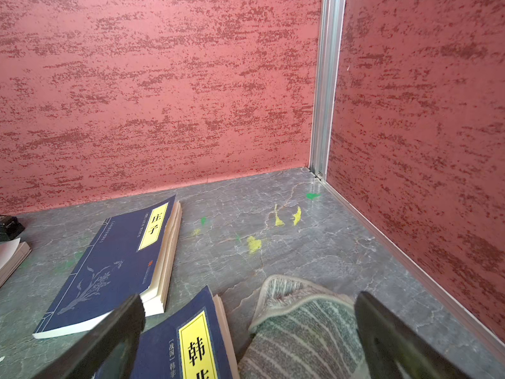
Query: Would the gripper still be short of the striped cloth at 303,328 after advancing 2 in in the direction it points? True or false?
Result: True.
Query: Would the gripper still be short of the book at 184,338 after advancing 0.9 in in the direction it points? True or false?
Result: True.
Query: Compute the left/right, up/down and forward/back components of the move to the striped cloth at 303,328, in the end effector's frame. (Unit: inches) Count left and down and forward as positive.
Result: (-2.1, 4.9, 2.7)
